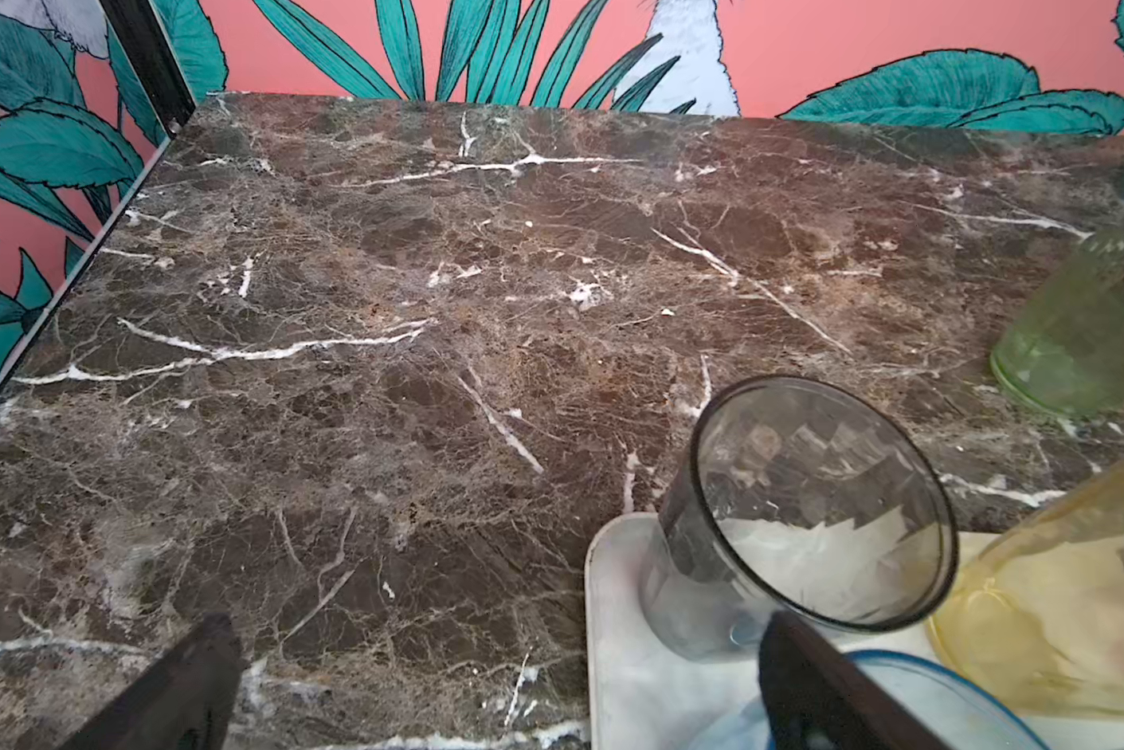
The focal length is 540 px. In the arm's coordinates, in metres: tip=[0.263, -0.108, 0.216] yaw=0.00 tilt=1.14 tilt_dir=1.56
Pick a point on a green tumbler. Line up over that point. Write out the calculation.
Green tumbler: pixel (1101, 339)
Where the gripper would land: (474, 742)
Error right in the image ≈ 0.353 m
Error up in the image ≈ 0.167 m
Image right, in the arm's axes = (cos(yaw), sin(yaw)) = (cos(0.00), sin(0.00)) = (1.000, 0.000)
Image up, in the arm's axes = (-sin(yaw), cos(yaw)) = (0.000, 1.000)
Move = error right · image right + error up · image up = 0.353 · (1.000, 0.000) + 0.167 · (0.000, 1.000) = (0.353, 0.167) m
New position = tip + move = (0.263, -0.108) + (0.353, 0.167) = (0.616, 0.059) m
Distance to move = √(0.353² + 0.167²) = 0.391 m
Lined up before the move (within 0.02 m)? 0.391 ≥ 0.02, so no
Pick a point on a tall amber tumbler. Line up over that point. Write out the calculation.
Tall amber tumbler: pixel (1111, 607)
Where the gripper would land: (474, 742)
Error right in the image ≈ 0.225 m
Error up in the image ≈ 0.028 m
Image right, in the arm's axes = (cos(yaw), sin(yaw)) = (cos(0.00), sin(0.00)) = (1.000, 0.000)
Image up, in the arm's axes = (-sin(yaw), cos(yaw)) = (0.000, 1.000)
Move = error right · image right + error up · image up = 0.225 · (1.000, 0.000) + 0.028 · (0.000, 1.000) = (0.225, 0.028) m
New position = tip + move = (0.263, -0.108) + (0.225, 0.028) = (0.488, -0.080) m
Distance to move = √(0.225² + 0.028²) = 0.227 m
Lined up before the move (within 0.02 m)? 0.227 ≥ 0.02, so no
